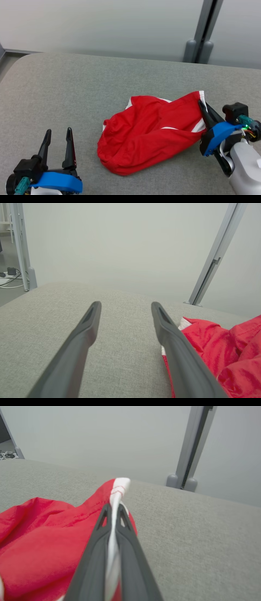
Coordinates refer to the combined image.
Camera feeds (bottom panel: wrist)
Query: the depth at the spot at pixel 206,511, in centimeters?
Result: About 25.8cm
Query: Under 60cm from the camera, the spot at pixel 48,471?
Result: Yes
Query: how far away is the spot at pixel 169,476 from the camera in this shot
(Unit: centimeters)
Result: About 58.2cm
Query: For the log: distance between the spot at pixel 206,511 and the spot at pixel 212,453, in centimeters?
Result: About 31.6cm
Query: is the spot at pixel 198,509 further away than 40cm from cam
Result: No
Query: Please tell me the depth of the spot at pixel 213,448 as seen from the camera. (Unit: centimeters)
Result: About 47.4cm
